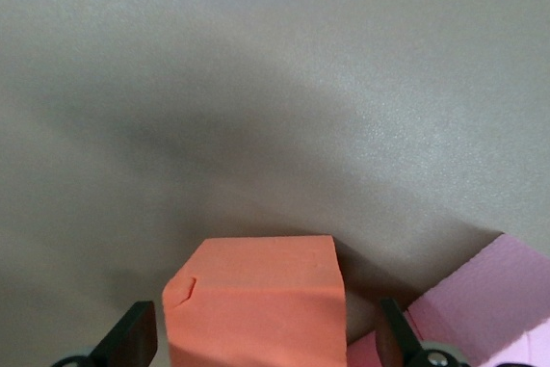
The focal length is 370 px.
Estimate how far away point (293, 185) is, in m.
0.17
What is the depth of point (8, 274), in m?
0.19
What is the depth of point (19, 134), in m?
0.18
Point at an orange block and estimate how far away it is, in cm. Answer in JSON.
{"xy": [255, 313], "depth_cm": 12.2}
